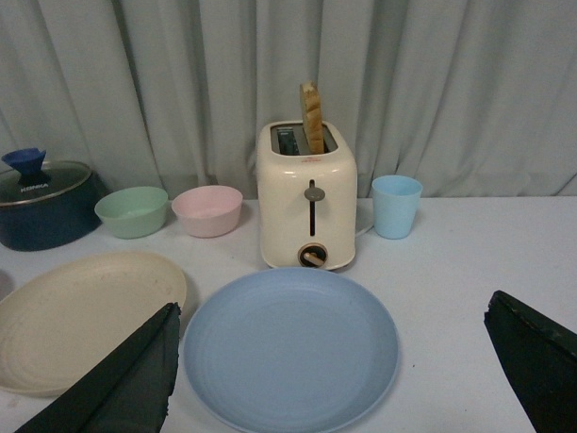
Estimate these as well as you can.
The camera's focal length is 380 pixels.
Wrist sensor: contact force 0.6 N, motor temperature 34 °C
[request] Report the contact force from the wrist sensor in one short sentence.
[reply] The contact force is 0.6 N.
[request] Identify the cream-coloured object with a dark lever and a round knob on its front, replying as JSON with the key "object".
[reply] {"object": "toaster"}
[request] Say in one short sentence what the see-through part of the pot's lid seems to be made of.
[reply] It seems to be made of glass.
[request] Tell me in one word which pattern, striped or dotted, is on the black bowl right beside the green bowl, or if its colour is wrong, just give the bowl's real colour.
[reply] Pink
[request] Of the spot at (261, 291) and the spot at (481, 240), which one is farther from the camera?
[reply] the spot at (481, 240)
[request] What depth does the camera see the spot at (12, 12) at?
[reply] around 54.5 centimetres
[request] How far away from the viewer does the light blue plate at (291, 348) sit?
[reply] around 40.7 centimetres
